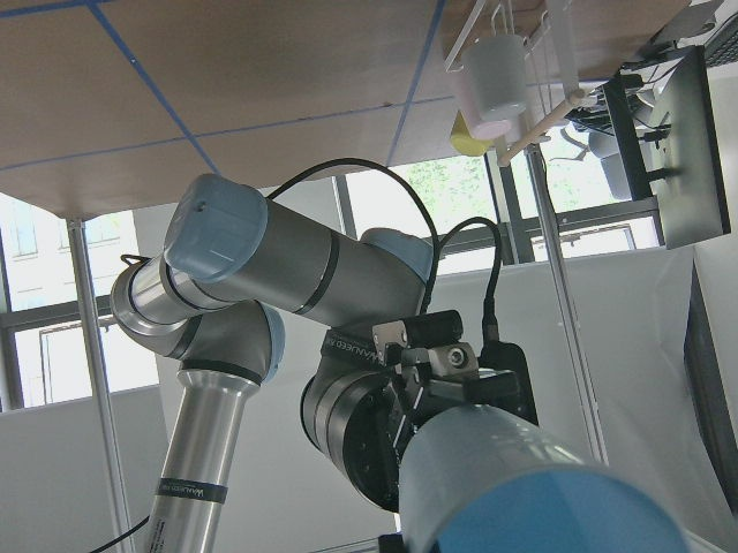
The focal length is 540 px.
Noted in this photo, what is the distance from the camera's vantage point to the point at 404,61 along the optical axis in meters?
0.812

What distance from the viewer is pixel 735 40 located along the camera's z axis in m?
1.173

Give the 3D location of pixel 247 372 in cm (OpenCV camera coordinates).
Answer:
(-13.6, 10.4, 59.8)

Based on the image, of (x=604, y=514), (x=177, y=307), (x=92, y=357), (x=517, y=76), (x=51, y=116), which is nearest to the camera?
(x=604, y=514)

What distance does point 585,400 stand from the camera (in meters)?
1.339

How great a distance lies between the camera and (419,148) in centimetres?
125.9

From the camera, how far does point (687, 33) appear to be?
1004mm

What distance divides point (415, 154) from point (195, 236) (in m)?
1.002

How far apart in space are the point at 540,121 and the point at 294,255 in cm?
44.6

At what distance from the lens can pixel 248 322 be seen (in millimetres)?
606

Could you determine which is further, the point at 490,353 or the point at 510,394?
the point at 490,353

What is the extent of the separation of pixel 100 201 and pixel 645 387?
8.581 feet

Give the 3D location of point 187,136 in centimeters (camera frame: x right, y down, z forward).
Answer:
(-31.8, -25.0, 93.7)

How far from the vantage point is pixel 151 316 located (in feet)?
1.716

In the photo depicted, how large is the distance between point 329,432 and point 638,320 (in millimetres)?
2738

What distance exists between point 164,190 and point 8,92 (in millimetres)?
526

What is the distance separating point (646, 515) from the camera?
149 millimetres

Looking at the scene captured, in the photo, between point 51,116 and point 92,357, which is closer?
point 51,116

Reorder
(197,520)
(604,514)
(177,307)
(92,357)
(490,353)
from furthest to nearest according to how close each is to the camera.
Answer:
(92,357)
(197,520)
(177,307)
(490,353)
(604,514)

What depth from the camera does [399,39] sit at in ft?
2.450

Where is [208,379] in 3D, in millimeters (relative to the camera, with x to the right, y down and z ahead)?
(-175, 108, 581)

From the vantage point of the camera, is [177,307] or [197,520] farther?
[197,520]
